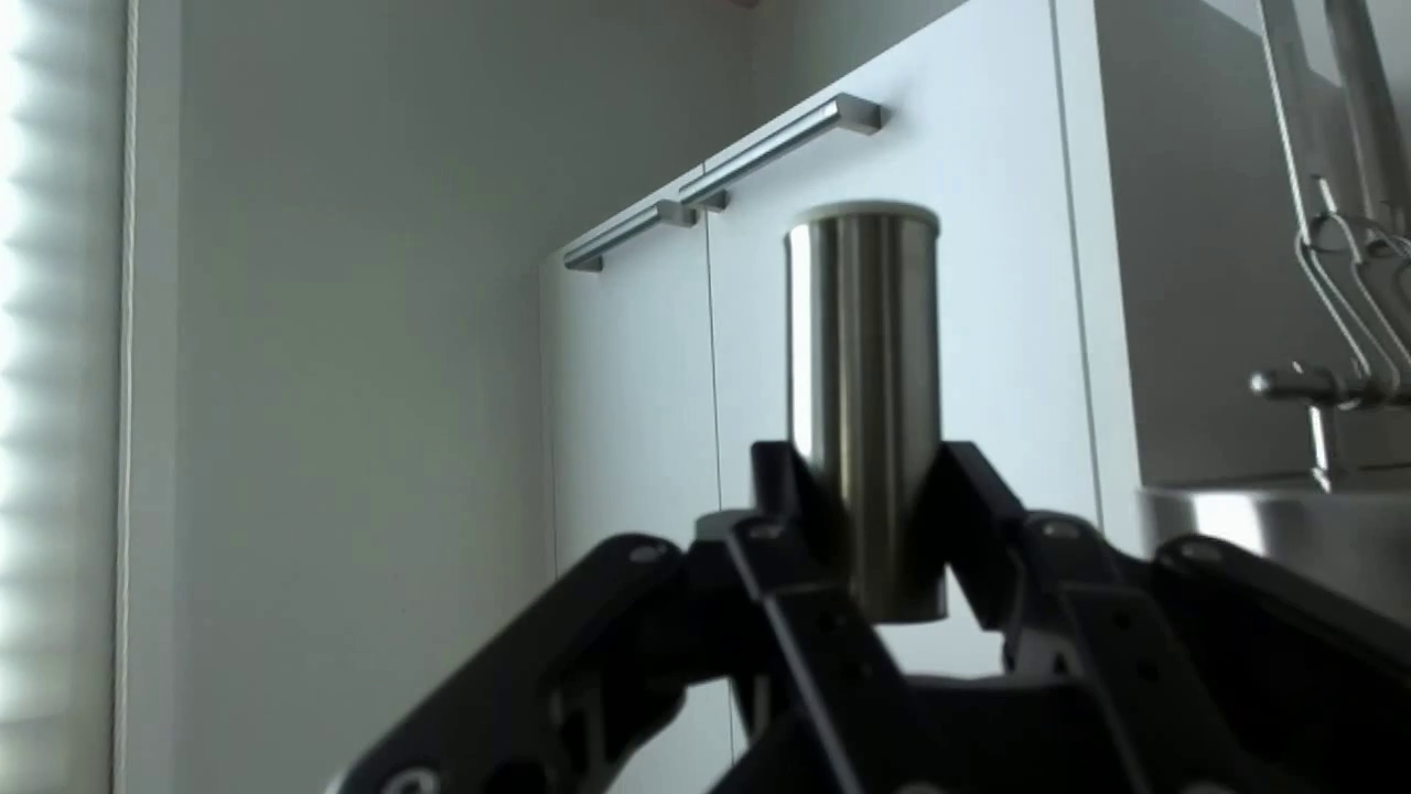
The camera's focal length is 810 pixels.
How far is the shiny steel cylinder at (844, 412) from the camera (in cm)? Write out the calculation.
True size ≈ 2.7 cm
Endpoints: (788, 413), (939, 411)
Size in pixels = √((939 - 788)² + (413 - 411)²) = 151 px
Depth = focal length × true size / size in pixels = 810 × 2.7 / 151 = 14.5 cm
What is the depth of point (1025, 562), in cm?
12.0
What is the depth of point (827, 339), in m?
0.146
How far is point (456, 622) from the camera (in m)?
0.850
